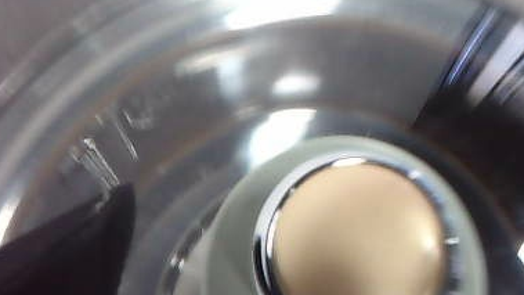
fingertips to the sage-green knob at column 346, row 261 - 1.6 cm.
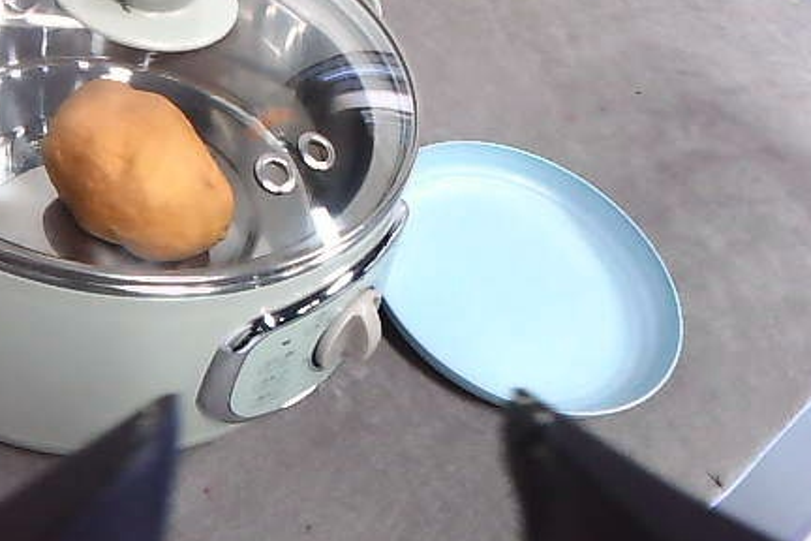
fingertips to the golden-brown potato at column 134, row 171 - 25.5 cm.
